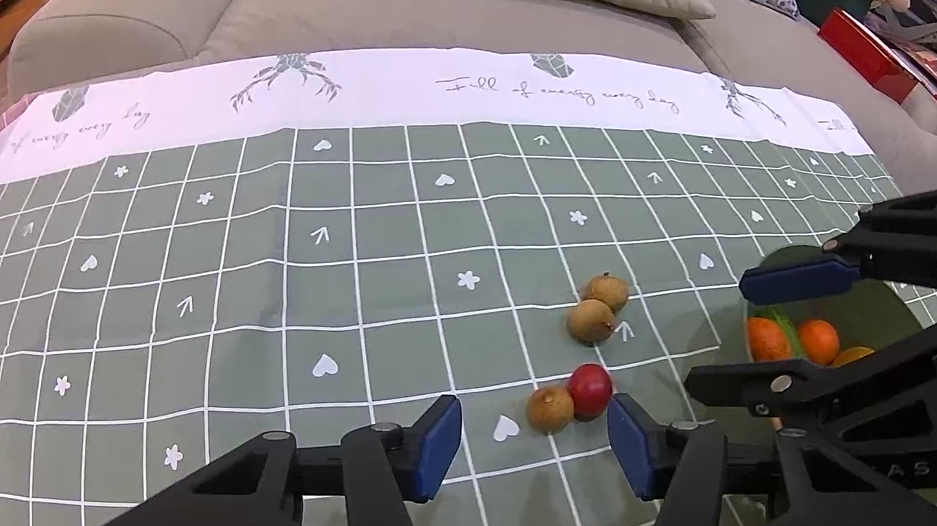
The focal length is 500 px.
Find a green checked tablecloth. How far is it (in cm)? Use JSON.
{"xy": [267, 276], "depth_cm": 27.7}
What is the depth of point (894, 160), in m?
0.849
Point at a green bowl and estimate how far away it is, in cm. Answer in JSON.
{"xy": [892, 303], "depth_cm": 29.5}
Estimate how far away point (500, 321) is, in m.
0.301
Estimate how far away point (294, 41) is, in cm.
45.8
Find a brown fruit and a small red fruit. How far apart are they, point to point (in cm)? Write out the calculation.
Brown fruit: pixel (549, 409), depth ≈ 25.3 cm
Small red fruit: pixel (590, 390), depth ≈ 26.4 cm
Gap in the image plane ≈ 2.4 cm
Depth gap = 26.4 - 25.3 = 1.1 cm
Total distance = √(gap in the image plane² + depth gap²) = √(2.4² + 1.1²) = 2.6 cm
